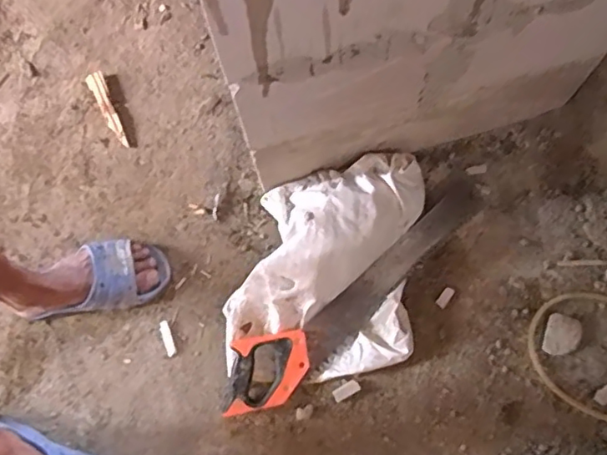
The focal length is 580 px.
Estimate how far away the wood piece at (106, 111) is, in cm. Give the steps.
Endpoints: (91, 73), (128, 148)
Real size: about 16.3 cm
Apparent size = sqrt((128 - 91)^2 + (148 - 73)^2) = 84 px
Distance from the camera = focal length * real size / apparent size = 580 * 16.3 / 84 = 112.5 cm
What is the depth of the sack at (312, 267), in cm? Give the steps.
Endpoints: (323, 169), (323, 381)
Real size: about 35.3 cm
Apparent size = 381 - 169 = 212 px
Distance from the camera = focal length * real size / apparent size = 580 * 35.3 / 212 = 96.6 cm
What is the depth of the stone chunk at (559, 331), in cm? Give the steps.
Endpoints: (558, 312), (558, 356)
Real size: about 7.4 cm
Apparent size = 356 - 312 = 44 px
Distance from the camera = focal length * real size / apparent size = 580 * 7.4 / 44 = 97.5 cm
